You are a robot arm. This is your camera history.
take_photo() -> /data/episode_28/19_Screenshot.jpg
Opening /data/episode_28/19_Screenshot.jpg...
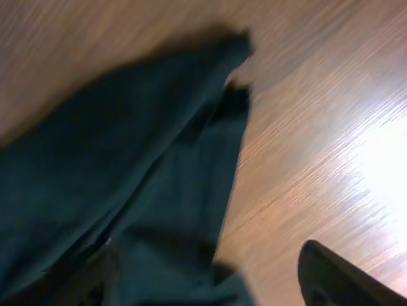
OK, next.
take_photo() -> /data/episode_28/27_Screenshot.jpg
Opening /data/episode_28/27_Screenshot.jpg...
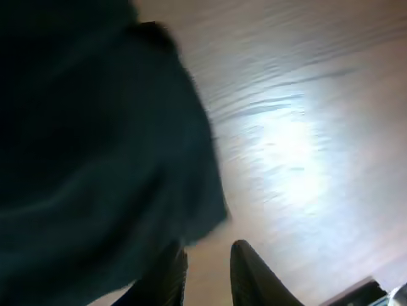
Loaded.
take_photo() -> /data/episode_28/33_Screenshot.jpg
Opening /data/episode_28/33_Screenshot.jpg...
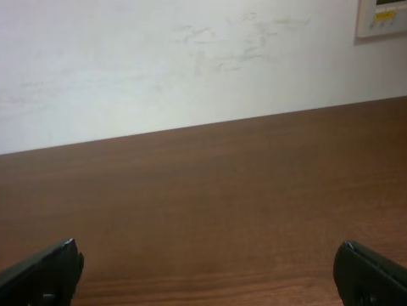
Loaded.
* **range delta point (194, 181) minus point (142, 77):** -13.9 cm.
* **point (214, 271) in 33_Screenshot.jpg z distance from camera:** 28.9 cm.
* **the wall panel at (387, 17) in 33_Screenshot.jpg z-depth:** 52.8 cm.
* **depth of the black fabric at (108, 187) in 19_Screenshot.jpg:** 26.6 cm.
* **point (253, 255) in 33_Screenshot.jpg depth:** 29.8 cm.
